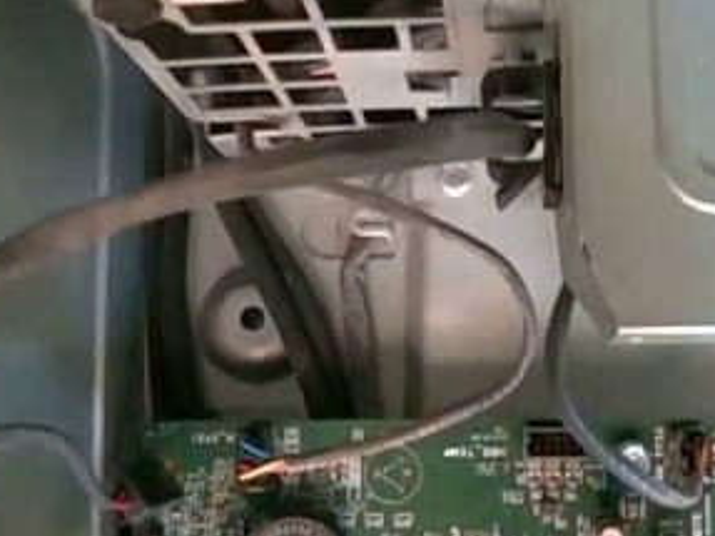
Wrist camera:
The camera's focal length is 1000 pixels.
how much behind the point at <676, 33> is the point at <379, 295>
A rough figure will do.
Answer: The point at <379, 295> is 10cm farther back.
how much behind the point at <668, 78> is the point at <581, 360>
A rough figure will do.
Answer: The point at <581, 360> is 9cm farther back.
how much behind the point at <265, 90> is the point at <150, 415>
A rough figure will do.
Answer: The point at <150, 415> is 3cm farther back.
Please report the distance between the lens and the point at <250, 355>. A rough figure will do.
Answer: The depth is 23cm.
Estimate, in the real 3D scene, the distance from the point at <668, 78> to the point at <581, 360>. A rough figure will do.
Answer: Straight line: 10cm.
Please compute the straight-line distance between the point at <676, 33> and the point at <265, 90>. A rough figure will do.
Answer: Somewhere around 9cm.
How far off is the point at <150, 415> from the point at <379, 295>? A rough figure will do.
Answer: About 6cm.
